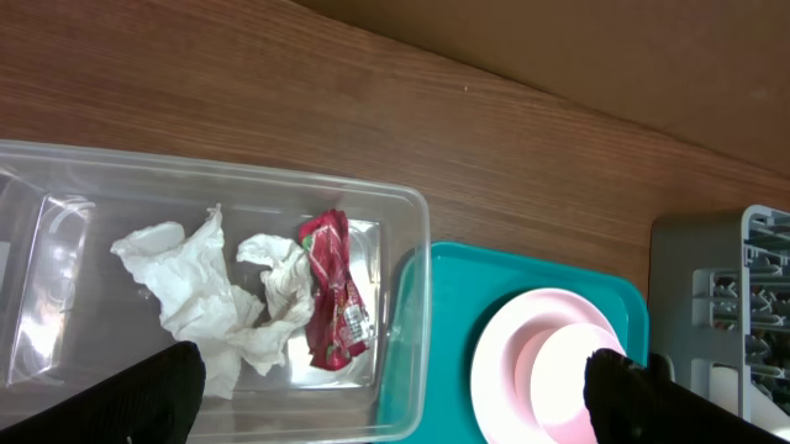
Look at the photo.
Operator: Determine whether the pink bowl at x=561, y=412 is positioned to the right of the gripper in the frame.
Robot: Yes
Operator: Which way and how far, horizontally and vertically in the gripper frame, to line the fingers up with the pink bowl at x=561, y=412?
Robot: In the gripper frame, pointing the fingers straight at the pink bowl at x=561, y=412 calls for a shift of 0.155 m to the right and 0.253 m down.
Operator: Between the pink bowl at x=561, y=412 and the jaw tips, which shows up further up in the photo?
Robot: The jaw tips are further up in the photo.
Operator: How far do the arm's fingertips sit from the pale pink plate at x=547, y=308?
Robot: The distance from the fingertips to the pale pink plate at x=547, y=308 is 0.376 m.
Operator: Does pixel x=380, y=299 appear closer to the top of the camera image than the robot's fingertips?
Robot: Yes.
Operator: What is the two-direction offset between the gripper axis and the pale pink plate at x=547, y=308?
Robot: Aligning the claw with the pale pink plate at x=547, y=308 in the gripper frame takes 0.162 m to the right and 0.199 m down.
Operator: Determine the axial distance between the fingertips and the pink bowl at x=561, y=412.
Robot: The gripper's remaining advance to be level with the pink bowl at x=561, y=412 is 0.187 m.
